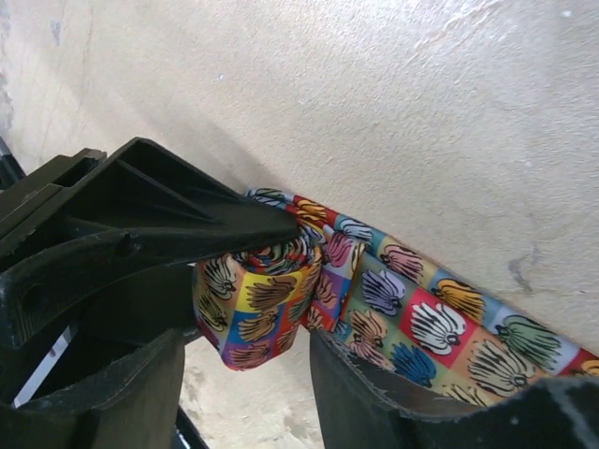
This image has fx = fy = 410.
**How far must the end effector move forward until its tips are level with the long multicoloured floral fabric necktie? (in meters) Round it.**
0.03

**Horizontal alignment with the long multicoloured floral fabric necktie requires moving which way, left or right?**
right

